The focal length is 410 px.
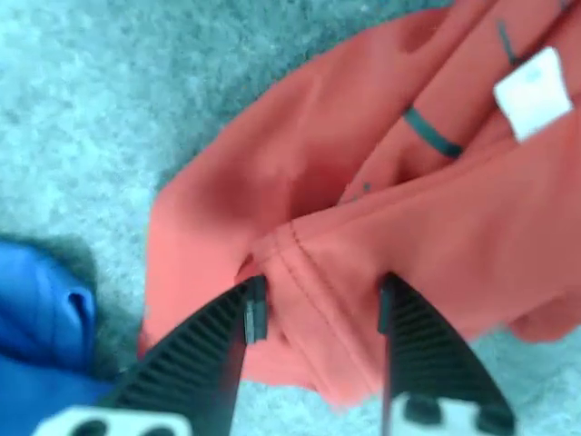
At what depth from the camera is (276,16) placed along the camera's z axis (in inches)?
4.53

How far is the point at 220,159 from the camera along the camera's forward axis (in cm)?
12.0

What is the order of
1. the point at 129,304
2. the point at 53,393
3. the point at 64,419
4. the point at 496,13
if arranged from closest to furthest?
the point at 64,419
the point at 496,13
the point at 53,393
the point at 129,304

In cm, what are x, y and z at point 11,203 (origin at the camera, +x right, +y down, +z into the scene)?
(-9.0, -0.5, 13.3)

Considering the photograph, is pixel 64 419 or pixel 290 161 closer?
pixel 64 419

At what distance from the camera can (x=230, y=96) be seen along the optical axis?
0.404ft

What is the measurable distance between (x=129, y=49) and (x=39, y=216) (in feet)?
0.207

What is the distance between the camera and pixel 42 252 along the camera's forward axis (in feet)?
0.444

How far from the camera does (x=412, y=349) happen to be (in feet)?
0.307

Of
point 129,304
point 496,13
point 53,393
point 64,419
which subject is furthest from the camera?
point 129,304

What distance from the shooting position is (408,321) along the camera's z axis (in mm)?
104

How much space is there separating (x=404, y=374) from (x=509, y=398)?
132 mm

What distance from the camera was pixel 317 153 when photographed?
0.119m

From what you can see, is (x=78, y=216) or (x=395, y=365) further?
(x=78, y=216)

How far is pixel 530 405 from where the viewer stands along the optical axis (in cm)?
18.6

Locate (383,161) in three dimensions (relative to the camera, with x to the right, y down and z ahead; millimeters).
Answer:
(27, -17, 119)

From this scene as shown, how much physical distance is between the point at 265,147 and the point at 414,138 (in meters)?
0.044

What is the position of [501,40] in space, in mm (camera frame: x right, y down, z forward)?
(57, -48, 111)

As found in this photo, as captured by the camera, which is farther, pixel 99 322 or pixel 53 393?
pixel 99 322

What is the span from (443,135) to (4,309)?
0.152 m

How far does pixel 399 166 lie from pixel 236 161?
48mm

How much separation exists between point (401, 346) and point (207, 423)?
0.150ft

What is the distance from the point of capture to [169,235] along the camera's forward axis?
0.409ft
